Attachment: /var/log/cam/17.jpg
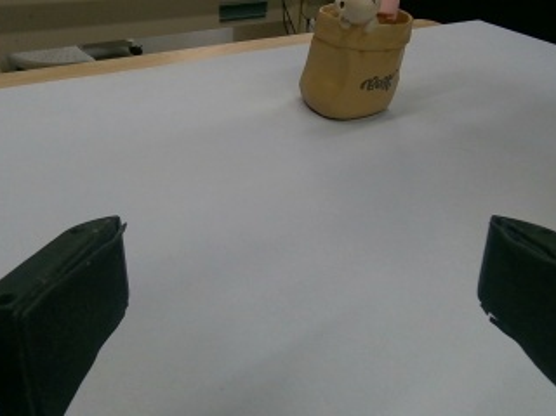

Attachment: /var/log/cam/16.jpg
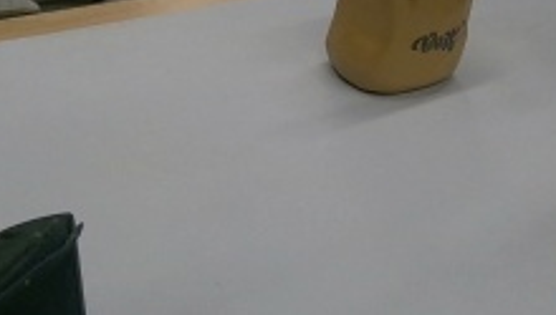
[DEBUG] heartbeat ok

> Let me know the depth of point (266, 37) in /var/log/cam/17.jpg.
About 1.635 m
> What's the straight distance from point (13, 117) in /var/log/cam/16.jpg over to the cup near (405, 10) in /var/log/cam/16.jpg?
About 0.220 m
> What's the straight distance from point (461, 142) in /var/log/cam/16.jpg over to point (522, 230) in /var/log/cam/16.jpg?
About 0.070 m
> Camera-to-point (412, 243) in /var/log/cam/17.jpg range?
About 0.220 m
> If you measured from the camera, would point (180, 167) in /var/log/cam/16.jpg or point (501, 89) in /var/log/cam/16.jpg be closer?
Point (180, 167) in /var/log/cam/16.jpg
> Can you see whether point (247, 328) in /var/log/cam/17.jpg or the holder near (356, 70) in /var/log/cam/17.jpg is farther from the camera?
The holder near (356, 70) in /var/log/cam/17.jpg
